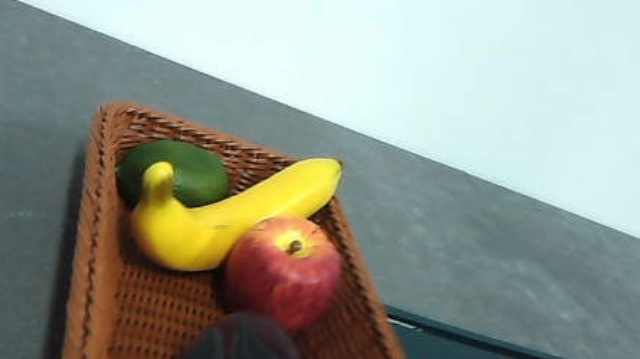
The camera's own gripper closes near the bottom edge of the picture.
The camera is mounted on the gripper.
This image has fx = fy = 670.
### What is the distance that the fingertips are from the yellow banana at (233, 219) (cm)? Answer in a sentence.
Measured at the fingertips, my distance to the yellow banana at (233, 219) is 31.6 centimetres.

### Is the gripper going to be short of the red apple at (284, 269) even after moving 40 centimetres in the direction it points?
no

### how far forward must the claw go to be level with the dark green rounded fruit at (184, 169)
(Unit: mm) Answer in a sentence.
Measured along the approach axis, the fingertips are short of the dark green rounded fruit at (184, 169) by 330 millimetres.

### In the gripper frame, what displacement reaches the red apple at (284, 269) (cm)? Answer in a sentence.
The hand-frame displacement from the fingertips to the red apple at (284, 269) is 3.1 centimetres to the right, 11.0 centimetres down and 24.2 centimetres forward.

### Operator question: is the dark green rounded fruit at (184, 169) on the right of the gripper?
no

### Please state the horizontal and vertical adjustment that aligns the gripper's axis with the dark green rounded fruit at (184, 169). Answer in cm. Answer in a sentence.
The sideways and vertical offset from the gripper's axis to the dark green rounded fruit at (184, 169) is 3.2 centimetres to the left and 7.8 centimetres down.

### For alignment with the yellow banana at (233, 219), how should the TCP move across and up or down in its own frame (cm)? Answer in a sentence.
Aligning the claw with the yellow banana at (233, 219) in the gripper frame takes 0.2 centimetres to the right and 10.2 centimetres down.

